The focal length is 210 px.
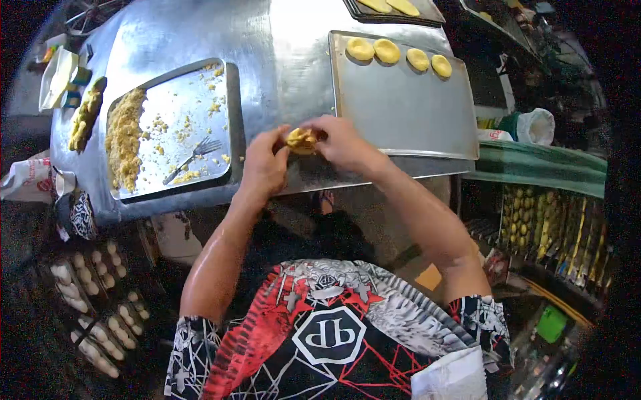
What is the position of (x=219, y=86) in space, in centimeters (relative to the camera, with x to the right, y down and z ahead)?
(-20.6, -27.3, 38.3)

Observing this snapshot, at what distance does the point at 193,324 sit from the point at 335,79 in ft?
1.818

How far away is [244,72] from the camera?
0.383 m

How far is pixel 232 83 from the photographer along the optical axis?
1.229ft

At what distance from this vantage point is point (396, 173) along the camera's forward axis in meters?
0.315

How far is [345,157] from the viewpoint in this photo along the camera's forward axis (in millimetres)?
322

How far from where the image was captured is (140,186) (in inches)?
15.81

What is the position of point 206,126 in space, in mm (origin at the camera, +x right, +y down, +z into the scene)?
(-230, -178, 398)

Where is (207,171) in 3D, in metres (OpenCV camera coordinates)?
(-0.227, -0.074, 0.416)

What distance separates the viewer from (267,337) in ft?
0.663

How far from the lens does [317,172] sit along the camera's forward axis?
432 millimetres

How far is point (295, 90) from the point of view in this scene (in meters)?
0.405

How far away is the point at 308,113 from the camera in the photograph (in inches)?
16.31
